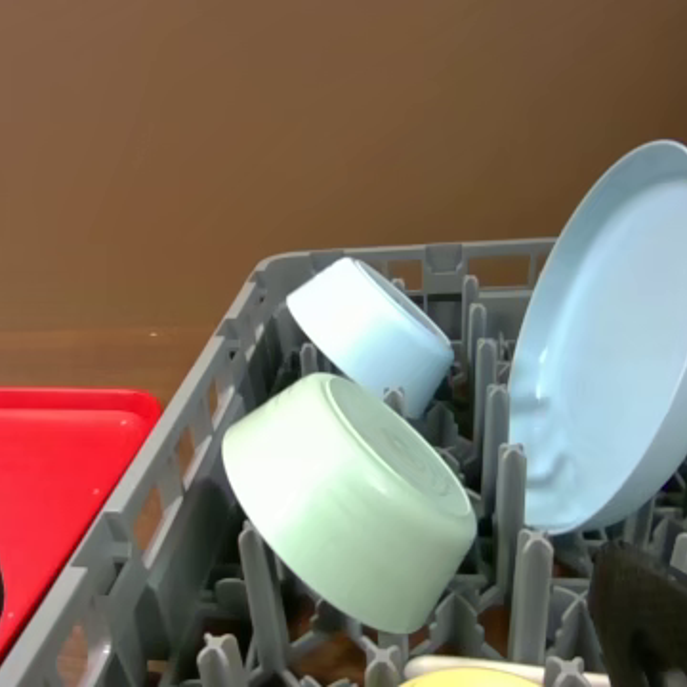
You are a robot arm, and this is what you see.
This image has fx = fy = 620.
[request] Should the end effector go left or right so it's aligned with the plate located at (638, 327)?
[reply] I'd say right.
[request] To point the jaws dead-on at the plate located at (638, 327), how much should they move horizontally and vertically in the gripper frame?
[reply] It's 16.7 cm right and 4.7 cm down in the gripper's frame.
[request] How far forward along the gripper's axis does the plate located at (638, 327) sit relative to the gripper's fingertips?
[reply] Something like 20.7 cm.
